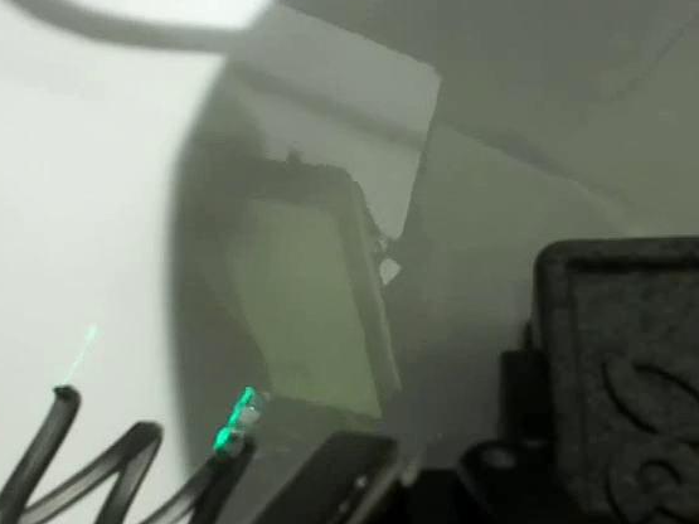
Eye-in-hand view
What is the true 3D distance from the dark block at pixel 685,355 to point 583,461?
0.029 m
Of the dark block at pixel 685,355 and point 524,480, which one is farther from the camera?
the dark block at pixel 685,355
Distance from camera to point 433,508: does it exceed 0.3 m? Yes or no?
no
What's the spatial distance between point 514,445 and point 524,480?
0.010 m
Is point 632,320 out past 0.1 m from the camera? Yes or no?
yes
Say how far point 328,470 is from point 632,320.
0.069 m
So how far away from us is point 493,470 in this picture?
0.118 m
